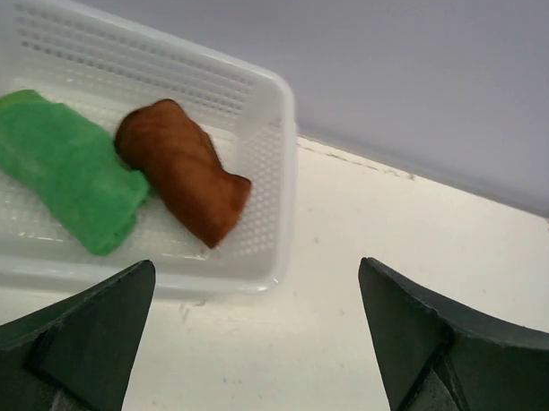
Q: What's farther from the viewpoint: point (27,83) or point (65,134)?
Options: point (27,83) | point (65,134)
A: point (27,83)
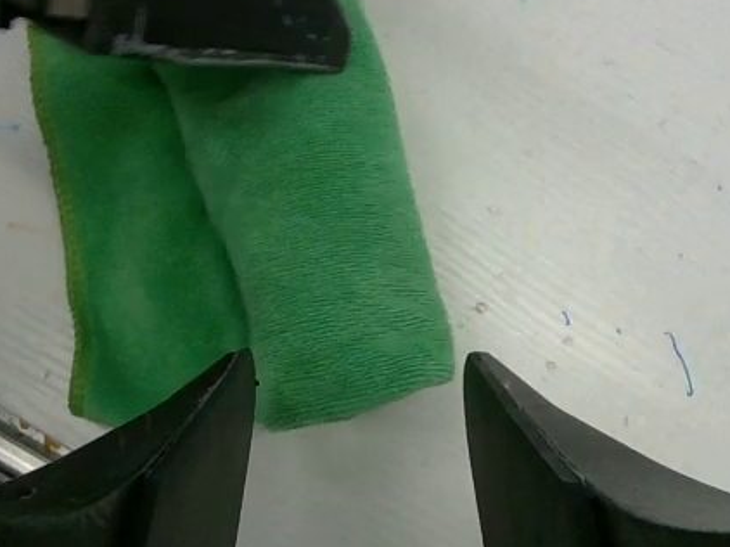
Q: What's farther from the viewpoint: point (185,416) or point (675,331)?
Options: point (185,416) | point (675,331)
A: point (675,331)
